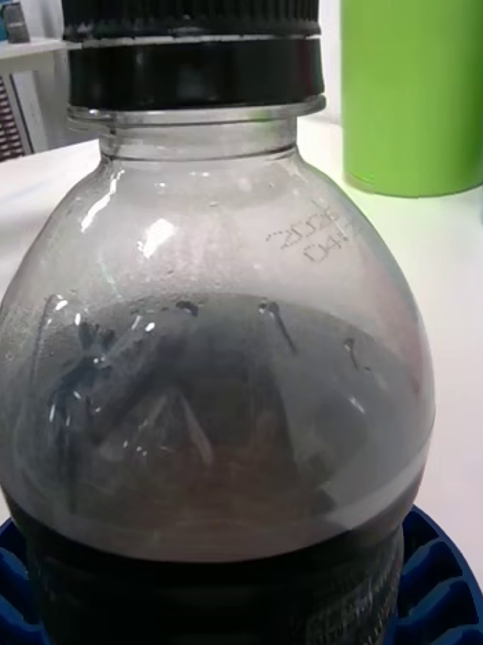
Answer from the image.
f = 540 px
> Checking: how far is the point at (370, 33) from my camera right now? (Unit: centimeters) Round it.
About 47cm
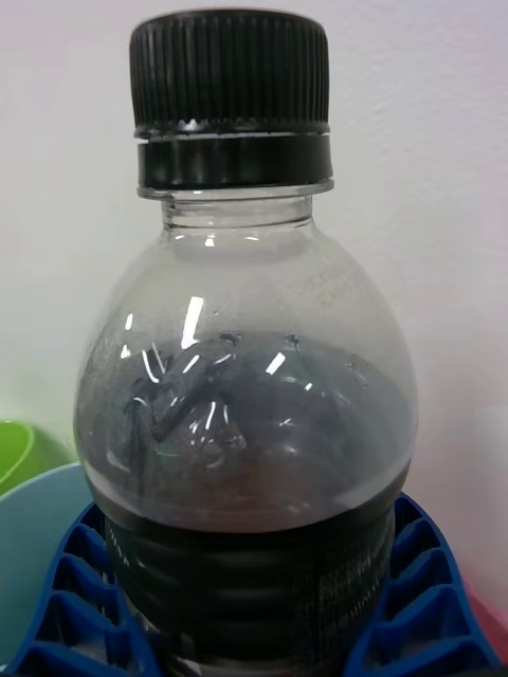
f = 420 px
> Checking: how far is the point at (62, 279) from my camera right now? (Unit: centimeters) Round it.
About 32cm
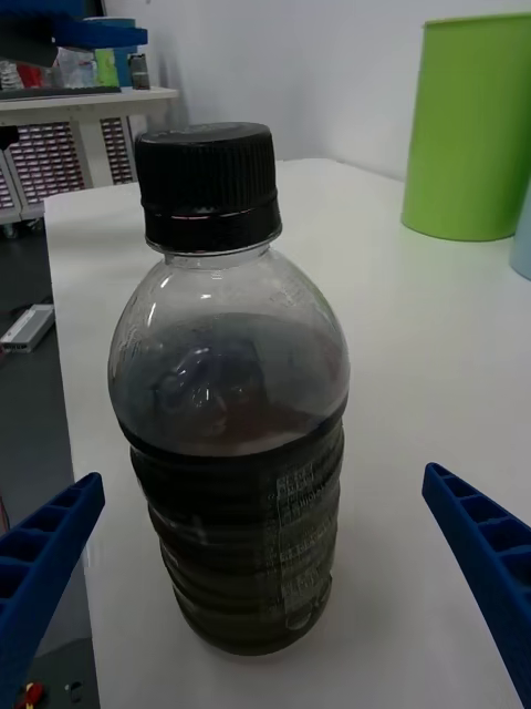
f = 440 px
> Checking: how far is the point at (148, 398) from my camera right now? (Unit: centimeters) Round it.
About 10cm
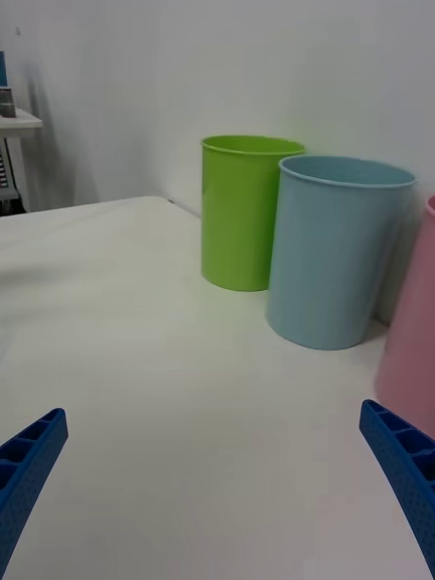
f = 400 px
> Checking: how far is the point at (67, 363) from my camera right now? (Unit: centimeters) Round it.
About 48cm
